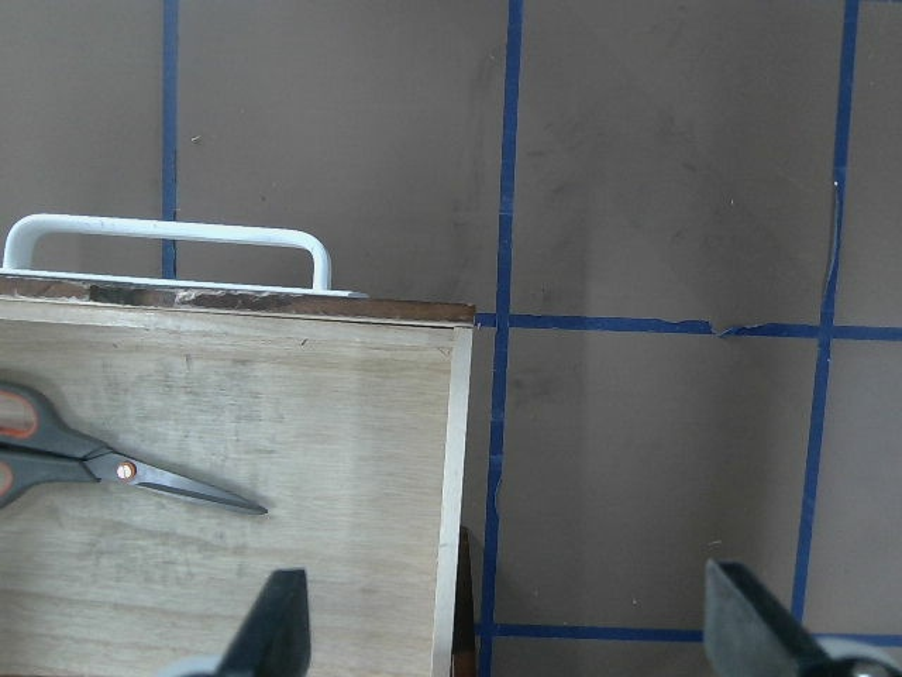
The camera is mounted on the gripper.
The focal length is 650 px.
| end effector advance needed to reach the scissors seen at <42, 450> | 0.194 metres |
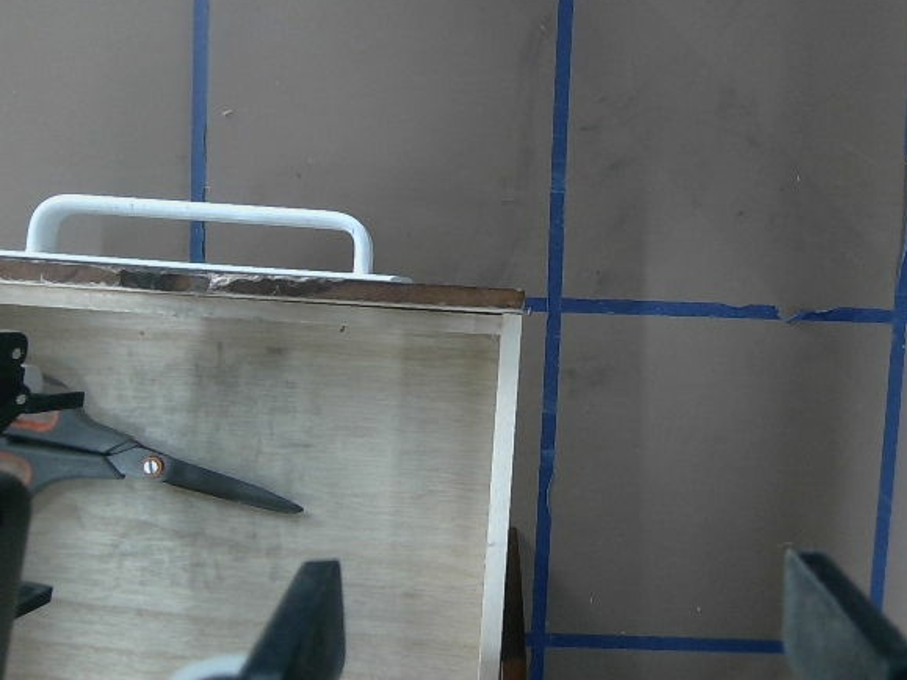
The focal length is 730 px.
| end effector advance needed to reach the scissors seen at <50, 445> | 0.207 metres |
